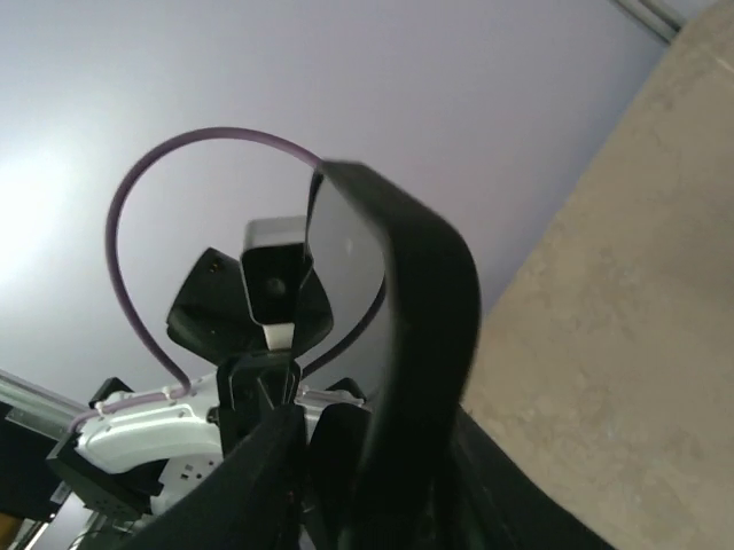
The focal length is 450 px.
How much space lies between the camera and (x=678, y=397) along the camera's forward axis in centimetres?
37.3

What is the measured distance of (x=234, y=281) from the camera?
28.5cm

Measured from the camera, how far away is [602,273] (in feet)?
1.747

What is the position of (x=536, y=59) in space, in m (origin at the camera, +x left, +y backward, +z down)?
(-0.256, -0.676, -0.324)

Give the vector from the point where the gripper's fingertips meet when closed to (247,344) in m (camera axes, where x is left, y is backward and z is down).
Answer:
(0.075, -0.181, 0.011)

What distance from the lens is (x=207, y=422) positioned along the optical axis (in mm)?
345

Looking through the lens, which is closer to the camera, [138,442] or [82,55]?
[138,442]

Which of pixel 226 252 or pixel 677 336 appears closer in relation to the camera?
pixel 677 336

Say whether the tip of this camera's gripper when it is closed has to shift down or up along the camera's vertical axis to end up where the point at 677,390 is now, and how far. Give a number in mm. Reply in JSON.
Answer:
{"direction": "down", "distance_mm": 66}

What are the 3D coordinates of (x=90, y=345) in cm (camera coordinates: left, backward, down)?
(46.1, -74.0, 12.1)

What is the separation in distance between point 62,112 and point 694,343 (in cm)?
80.7

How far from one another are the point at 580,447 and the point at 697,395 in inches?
4.75

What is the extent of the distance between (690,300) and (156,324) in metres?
0.729

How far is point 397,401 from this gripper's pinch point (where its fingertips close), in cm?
4.0

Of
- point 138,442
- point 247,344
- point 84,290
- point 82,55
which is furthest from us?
point 84,290

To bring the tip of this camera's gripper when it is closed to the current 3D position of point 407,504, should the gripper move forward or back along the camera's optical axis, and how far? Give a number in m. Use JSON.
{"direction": "back", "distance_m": 0.030}

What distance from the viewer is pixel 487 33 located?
660mm

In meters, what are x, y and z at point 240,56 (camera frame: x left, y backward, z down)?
(0.181, -0.634, -0.307)

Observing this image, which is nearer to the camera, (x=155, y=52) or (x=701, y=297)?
(x=701, y=297)

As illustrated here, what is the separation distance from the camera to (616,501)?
37.6 cm

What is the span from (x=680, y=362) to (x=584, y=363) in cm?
11.0

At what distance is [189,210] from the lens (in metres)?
0.690

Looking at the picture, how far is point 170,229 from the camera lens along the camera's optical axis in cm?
69.6

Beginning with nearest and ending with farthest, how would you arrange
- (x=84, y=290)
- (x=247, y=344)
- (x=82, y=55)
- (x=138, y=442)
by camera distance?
1. (x=247, y=344)
2. (x=138, y=442)
3. (x=82, y=55)
4. (x=84, y=290)

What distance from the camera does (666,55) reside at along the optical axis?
0.634 meters

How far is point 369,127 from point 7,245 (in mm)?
580

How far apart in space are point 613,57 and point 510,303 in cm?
40.9
